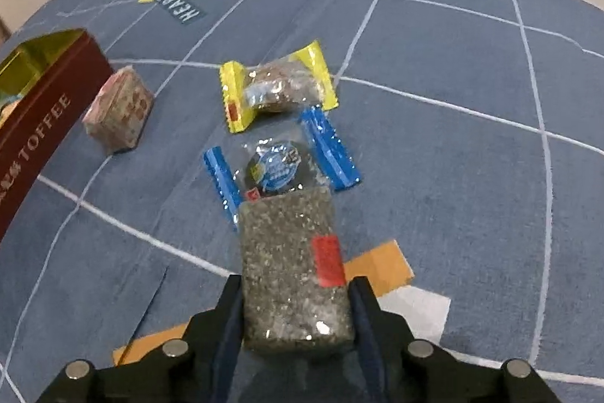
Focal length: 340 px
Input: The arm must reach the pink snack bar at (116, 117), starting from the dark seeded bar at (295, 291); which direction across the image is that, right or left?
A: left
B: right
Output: A
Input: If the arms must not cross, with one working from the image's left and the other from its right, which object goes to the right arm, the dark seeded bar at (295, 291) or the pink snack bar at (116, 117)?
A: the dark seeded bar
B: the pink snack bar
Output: A
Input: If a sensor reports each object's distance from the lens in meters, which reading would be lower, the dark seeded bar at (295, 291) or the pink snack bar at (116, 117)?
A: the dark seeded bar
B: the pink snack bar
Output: A
